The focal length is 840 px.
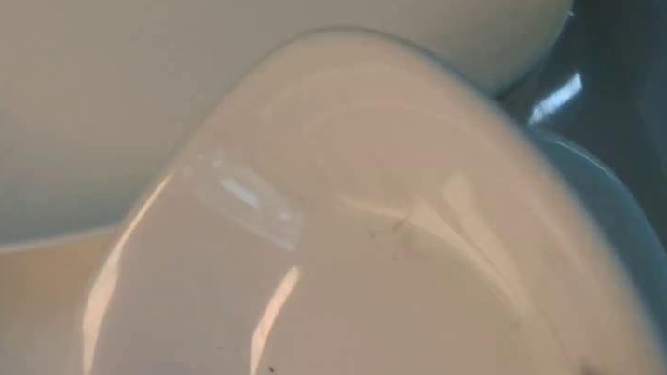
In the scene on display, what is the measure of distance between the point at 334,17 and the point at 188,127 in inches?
2.12

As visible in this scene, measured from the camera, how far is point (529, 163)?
0.416ft

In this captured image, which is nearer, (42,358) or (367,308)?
(367,308)

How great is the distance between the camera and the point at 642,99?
0.293 metres

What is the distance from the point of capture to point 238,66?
249mm

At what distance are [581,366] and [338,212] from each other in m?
0.054

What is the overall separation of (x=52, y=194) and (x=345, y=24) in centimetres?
10.1

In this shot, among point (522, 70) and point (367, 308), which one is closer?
point (367, 308)

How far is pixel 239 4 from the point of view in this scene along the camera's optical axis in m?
0.252

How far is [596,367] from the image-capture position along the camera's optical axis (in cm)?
11.9

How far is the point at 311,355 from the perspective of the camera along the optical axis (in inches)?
6.44

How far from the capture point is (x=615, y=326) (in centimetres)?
11.7

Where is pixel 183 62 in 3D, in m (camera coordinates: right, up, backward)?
(-0.045, 0.037, -0.252)

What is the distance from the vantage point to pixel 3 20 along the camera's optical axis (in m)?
0.259

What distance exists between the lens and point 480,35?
9.42 inches

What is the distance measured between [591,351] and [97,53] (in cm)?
18.5

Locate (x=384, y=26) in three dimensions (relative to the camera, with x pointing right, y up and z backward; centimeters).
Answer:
(1.4, 4.6, -24.5)

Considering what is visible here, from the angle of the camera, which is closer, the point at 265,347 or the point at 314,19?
the point at 265,347

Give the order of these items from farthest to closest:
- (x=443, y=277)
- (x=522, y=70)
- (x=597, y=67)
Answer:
(x=597, y=67), (x=522, y=70), (x=443, y=277)

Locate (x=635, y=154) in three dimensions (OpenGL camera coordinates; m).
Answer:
(0.103, 0.011, -0.292)

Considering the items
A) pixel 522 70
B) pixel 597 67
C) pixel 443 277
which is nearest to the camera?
pixel 443 277

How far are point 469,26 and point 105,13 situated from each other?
109 mm

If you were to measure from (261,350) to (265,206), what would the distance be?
3.0cm
